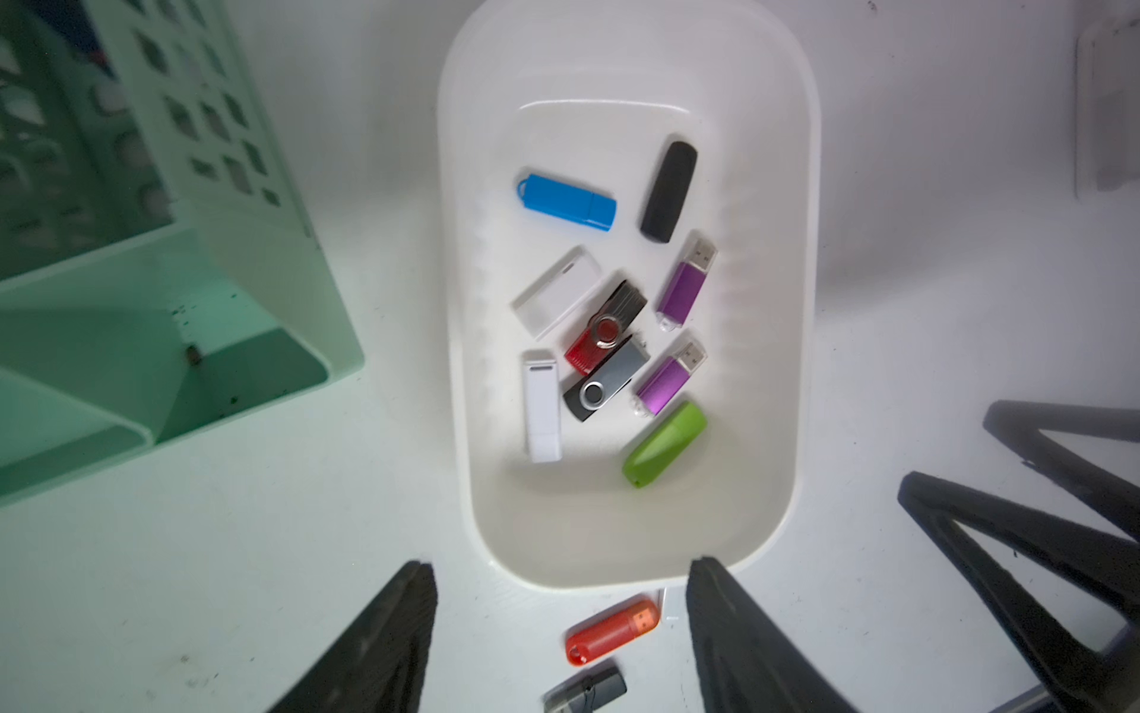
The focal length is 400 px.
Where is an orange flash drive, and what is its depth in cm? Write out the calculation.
Position in the image: (610, 630)
Opposite edges: (567, 655), (658, 609)
Size in pixels = √((658 - 567)² + (655 - 609)²) = 102 px
Actual size ≈ 6.5 cm
Distance from the camera = focal length × actual size / size in pixels = 400 × 6.5 / 102 = 25.5 cm
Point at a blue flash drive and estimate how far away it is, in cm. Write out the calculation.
Position in the image: (567, 201)
Opposite edges: (516, 185), (614, 217)
Size in pixels = √((614 - 516)² + (217 - 185)²) = 103 px
Actual size ≈ 5.6 cm
Distance from the camera = focal length × actual size / size in pixels = 400 × 5.6 / 103 = 21.7 cm
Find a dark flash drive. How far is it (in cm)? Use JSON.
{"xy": [586, 688], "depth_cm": 25.9}
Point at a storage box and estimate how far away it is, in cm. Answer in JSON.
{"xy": [808, 247], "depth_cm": 18.4}
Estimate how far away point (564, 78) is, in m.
0.220
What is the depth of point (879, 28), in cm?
24.0
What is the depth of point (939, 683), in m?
0.307
